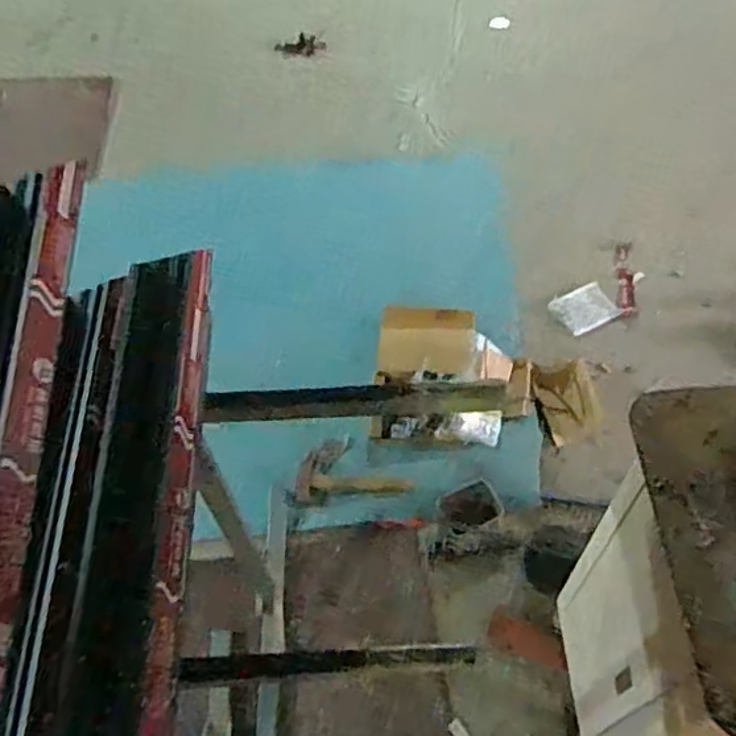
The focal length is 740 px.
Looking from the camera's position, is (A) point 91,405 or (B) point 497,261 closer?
(A) point 91,405

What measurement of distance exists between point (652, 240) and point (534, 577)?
4.404 feet

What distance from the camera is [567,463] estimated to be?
184.1cm

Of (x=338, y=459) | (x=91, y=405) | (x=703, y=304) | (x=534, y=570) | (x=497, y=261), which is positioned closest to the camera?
(x=91, y=405)

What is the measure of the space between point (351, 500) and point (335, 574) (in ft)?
0.623

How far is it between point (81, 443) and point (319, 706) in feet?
3.295

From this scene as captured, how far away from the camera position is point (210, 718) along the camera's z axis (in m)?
1.505

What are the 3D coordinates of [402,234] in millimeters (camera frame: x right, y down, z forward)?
(106, -393, 2199)

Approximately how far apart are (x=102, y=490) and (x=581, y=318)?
5.383 feet

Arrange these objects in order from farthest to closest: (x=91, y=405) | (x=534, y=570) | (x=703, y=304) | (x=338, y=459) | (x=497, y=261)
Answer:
1. (x=703, y=304)
2. (x=497, y=261)
3. (x=338, y=459)
4. (x=534, y=570)
5. (x=91, y=405)

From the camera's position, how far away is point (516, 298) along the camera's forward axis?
2088 millimetres

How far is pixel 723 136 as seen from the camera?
2582mm

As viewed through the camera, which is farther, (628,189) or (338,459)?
(628,189)

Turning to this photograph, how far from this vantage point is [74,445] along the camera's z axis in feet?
2.588

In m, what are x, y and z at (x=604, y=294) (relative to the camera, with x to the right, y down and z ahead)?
(0.718, -0.220, 2.207)

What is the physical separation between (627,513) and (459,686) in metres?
0.651

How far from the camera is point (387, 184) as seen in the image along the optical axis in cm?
217.2

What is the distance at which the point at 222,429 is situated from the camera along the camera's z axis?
5.933 feet

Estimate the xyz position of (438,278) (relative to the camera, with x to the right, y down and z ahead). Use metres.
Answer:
(0.207, -0.257, 2.150)

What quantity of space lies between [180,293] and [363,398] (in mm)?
265

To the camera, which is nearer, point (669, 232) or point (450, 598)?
point (450, 598)

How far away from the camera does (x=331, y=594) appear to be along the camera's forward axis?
172.6cm

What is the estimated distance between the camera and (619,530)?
43.73 inches
